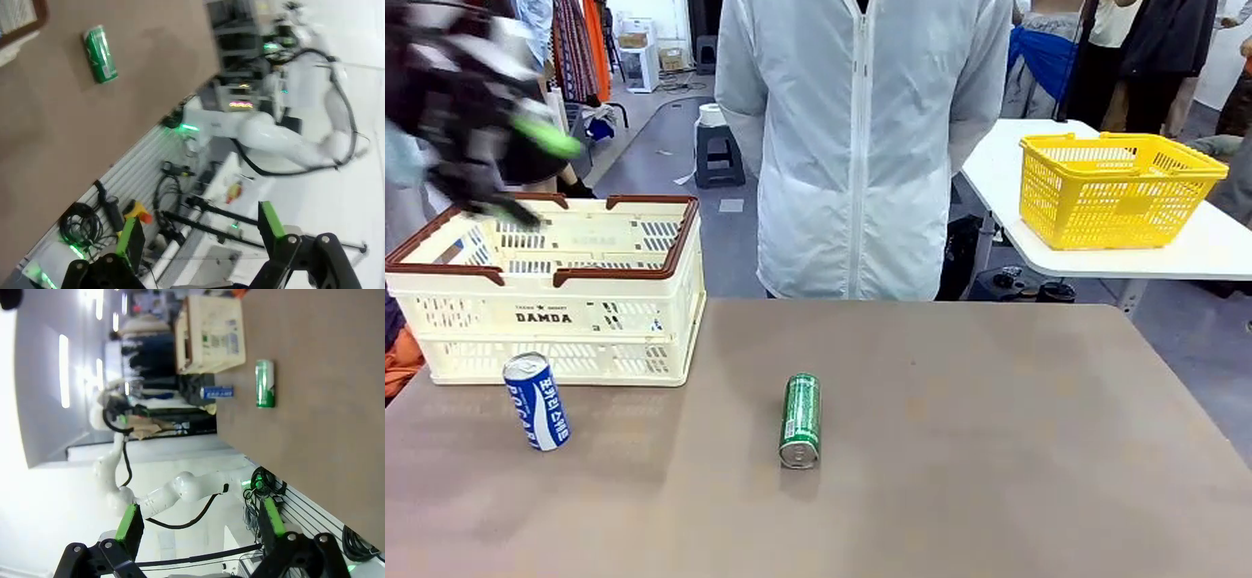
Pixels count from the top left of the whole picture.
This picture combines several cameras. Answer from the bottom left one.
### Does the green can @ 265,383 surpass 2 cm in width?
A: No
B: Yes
B: Yes

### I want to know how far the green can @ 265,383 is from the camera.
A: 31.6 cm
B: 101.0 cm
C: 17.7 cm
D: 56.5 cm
D: 56.5 cm

